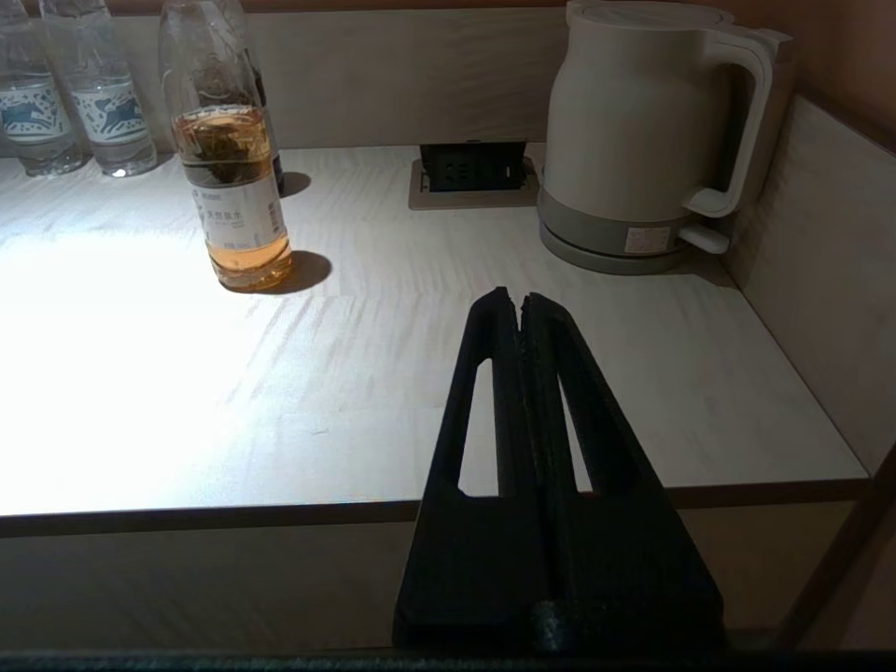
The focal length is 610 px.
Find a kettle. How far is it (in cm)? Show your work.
Pixel: (641, 113)
Edge pixels: (548, 120), (769, 160)
Apparent span = sqrt((769 - 548)**2 + (160 - 120)**2) = 225 px
Real span ~ 16.8 cm
Distance from the camera = focal length * real span / apparent span = 610 * 16.8 / 225 = 45.5 cm
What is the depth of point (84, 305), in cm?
47.3
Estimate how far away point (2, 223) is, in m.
0.588
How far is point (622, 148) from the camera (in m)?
0.442
